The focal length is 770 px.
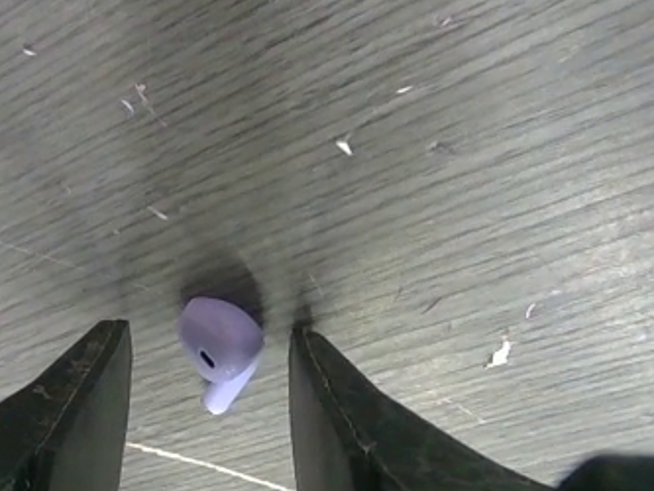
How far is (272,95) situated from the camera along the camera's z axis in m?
0.117

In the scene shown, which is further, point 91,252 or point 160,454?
point 160,454

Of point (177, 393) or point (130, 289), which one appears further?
point (177, 393)

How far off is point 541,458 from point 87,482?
0.114 metres

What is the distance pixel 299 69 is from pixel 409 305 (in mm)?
53

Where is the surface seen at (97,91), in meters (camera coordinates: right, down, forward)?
(-0.036, -0.024, 0.116)

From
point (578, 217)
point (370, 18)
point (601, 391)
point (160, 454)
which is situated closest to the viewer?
point (370, 18)

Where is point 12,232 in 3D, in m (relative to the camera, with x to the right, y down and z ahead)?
(-0.058, -0.002, 0.136)

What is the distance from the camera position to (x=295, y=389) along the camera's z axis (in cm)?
13.6

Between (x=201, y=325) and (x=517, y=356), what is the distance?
6.2 centimetres

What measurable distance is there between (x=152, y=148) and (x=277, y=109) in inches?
0.87

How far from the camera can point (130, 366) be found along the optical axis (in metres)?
0.148

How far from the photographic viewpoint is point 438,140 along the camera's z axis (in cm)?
12.2

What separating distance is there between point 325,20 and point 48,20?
0.132 feet

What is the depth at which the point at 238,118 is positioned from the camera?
0.393 feet

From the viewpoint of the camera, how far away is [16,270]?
0.142 metres

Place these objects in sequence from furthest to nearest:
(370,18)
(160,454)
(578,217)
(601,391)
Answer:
(160,454)
(601,391)
(578,217)
(370,18)

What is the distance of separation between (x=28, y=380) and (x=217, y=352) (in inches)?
2.07

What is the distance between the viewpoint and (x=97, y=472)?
0.105m

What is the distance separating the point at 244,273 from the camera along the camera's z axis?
0.142m

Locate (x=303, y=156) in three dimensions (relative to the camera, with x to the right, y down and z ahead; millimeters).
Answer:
(-4, -14, 124)

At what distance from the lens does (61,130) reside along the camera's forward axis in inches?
4.77

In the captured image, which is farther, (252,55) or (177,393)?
(177,393)
